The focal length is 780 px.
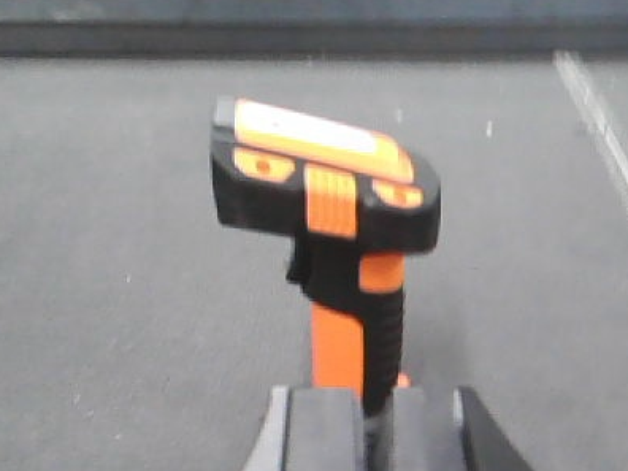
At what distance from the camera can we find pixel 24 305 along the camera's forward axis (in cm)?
54.3

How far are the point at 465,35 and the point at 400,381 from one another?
1.944 feet

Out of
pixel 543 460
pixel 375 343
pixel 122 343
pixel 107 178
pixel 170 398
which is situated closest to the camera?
pixel 375 343

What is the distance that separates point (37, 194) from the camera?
681 mm

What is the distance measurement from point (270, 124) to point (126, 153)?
44.9 centimetres

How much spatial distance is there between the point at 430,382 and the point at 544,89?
1.590ft

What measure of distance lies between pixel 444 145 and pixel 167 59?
0.401m

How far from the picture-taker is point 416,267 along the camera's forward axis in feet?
1.833

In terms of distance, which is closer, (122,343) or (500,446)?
(500,446)

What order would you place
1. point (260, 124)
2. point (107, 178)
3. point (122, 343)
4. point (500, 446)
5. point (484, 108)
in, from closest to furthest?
point (500, 446) → point (260, 124) → point (122, 343) → point (107, 178) → point (484, 108)

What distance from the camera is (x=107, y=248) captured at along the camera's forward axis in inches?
23.72

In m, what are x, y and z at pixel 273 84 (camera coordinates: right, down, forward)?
(-0.045, -0.167, 0.878)

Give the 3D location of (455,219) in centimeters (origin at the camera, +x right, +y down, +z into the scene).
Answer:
(11.1, -1.2, 61.2)

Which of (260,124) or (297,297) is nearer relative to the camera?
(260,124)

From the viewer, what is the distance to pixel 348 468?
9.8cm

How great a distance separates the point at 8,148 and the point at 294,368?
0.434 m

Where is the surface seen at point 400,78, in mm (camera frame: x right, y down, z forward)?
(97, -177, 881)

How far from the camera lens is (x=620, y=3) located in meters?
0.871

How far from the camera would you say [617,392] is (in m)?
0.440

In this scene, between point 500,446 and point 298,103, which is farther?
point 298,103

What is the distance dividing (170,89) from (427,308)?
0.477 meters

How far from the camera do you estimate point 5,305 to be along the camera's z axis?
0.544 m

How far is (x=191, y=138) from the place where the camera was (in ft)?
2.511
